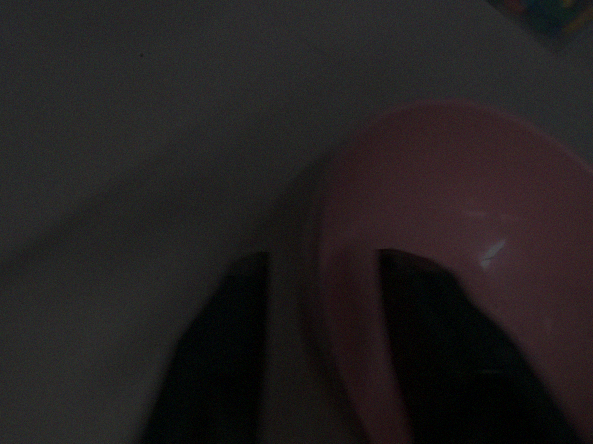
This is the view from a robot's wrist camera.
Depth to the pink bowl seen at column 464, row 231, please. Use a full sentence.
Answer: The range from the camera to the pink bowl seen at column 464, row 231 is 5.9 inches.
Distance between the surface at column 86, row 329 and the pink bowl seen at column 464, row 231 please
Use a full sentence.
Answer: distance from the surface at column 86, row 329 to the pink bowl seen at column 464, row 231 is roughly 5.7 inches
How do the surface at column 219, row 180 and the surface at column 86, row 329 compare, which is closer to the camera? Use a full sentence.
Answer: From the camera's viewpoint, the closer of the surface at column 219, row 180 and the surface at column 86, row 329 is the surface at column 86, row 329.
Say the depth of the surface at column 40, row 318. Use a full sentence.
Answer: The camera is separated from the surface at column 40, row 318 by 4.5 inches.
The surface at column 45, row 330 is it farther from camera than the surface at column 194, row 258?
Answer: no
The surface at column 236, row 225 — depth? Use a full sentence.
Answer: The distance between the lens and the surface at column 236, row 225 is 5.8 inches.
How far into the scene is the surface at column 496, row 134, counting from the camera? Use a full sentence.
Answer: The surface at column 496, row 134 is at a depth of 5.5 inches.
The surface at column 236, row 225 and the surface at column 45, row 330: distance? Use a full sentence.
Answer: The straight-line distance between the surface at column 236, row 225 and the surface at column 45, row 330 is 2.8 inches.
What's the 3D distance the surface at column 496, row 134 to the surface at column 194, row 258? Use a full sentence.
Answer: The direct distance between the surface at column 496, row 134 and the surface at column 194, row 258 works out to 5.0 inches.
